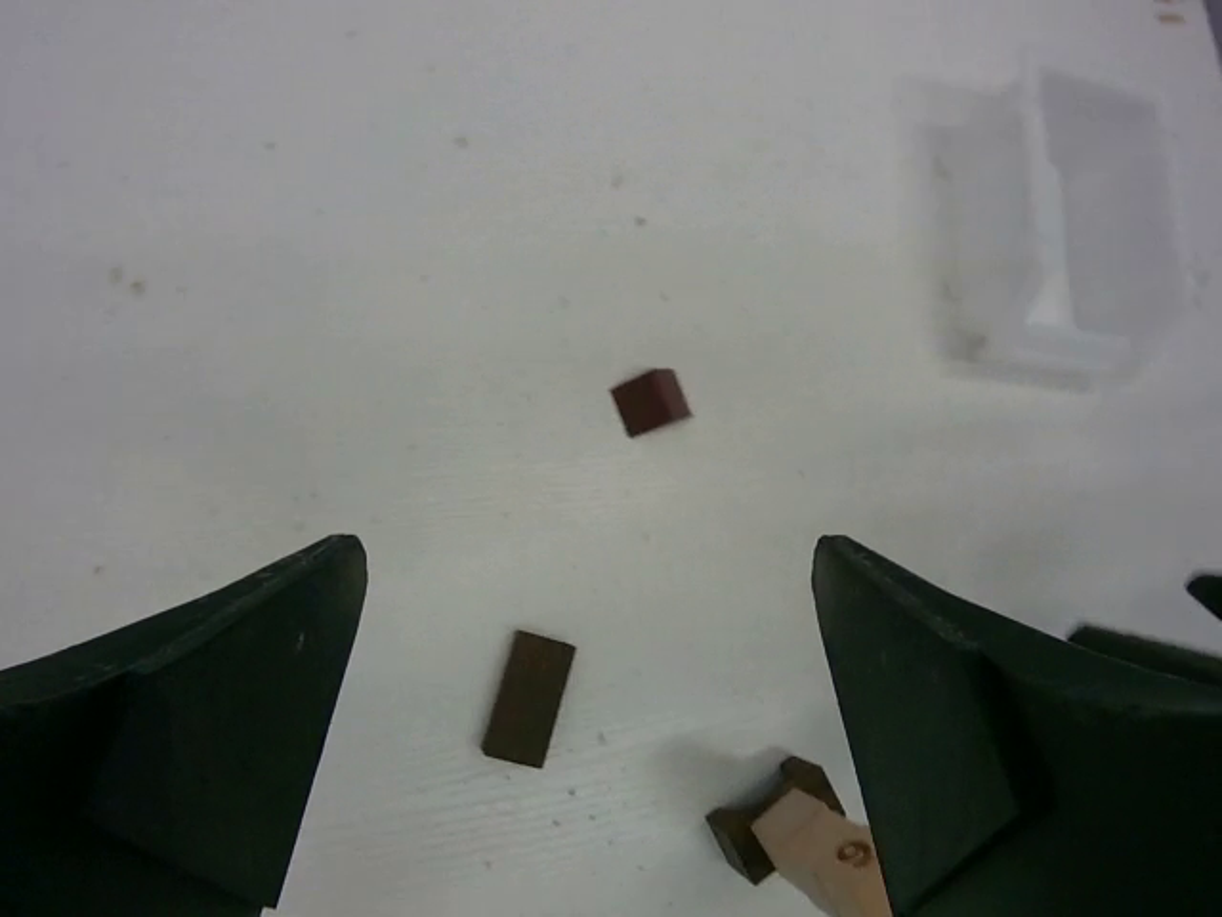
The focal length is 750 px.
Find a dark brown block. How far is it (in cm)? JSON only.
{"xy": [531, 682], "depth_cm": 35.9}
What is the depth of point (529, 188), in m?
0.417
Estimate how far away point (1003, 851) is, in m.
0.077
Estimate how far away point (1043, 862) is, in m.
0.071
